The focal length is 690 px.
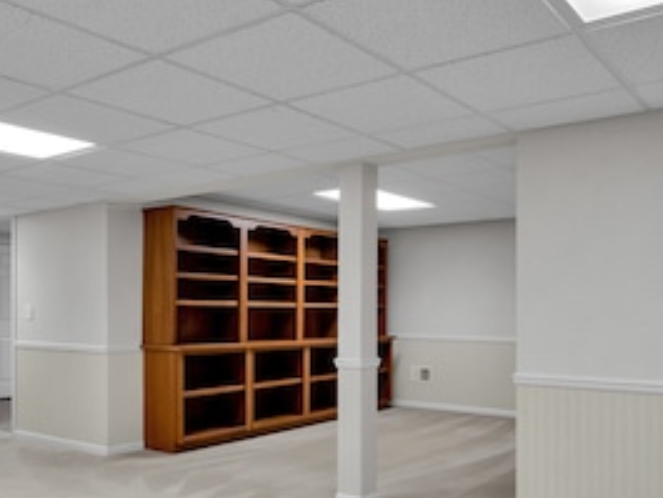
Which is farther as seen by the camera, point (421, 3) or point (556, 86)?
point (556, 86)

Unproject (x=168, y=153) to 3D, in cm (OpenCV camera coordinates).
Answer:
(-96, -54, 427)

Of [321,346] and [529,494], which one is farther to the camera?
[321,346]

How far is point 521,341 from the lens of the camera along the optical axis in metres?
3.57

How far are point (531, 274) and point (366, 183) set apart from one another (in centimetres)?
129

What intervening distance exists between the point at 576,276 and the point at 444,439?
3.49 meters

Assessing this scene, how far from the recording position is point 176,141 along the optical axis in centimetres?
395

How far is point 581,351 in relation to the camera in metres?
3.35

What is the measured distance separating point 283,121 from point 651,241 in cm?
186

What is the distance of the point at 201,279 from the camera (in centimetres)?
668

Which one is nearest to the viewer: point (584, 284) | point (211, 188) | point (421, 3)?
point (421, 3)

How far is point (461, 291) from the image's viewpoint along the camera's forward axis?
8254 mm

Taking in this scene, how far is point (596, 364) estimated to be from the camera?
3.29 m

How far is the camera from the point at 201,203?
664 centimetres

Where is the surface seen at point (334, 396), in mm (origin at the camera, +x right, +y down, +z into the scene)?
(48, 1787, 8024)

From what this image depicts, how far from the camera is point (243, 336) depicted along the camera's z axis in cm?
678

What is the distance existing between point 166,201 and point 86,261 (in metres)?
0.94

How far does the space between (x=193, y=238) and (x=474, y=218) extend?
3057mm

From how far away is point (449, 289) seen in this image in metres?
8.36

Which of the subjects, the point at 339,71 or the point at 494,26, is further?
the point at 339,71

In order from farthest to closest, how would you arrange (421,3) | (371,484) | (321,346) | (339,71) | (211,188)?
(321,346) → (211,188) → (371,484) → (339,71) → (421,3)

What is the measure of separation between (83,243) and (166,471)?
7.63 feet

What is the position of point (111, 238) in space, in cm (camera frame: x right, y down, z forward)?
(-191, -5, 621)
